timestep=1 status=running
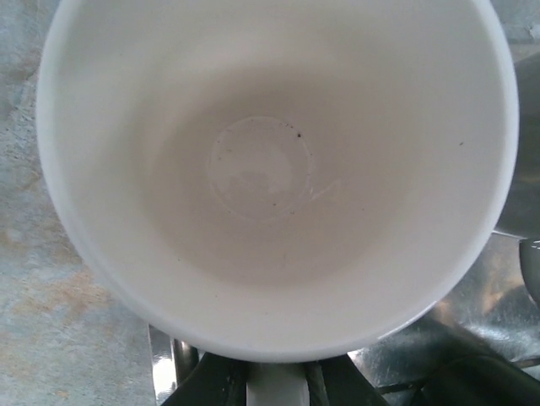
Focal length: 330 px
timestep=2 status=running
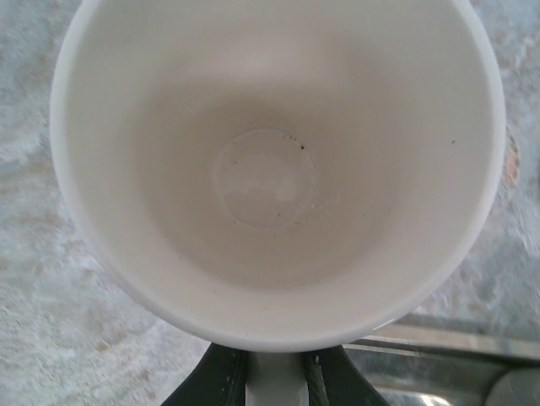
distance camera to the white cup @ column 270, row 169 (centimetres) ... 14.4
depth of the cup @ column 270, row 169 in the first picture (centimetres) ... 14.0
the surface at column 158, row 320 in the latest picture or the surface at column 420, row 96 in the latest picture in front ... surface at column 420, row 96 in the latest picture
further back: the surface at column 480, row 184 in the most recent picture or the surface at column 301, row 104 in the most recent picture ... surface at column 301, row 104 in the most recent picture
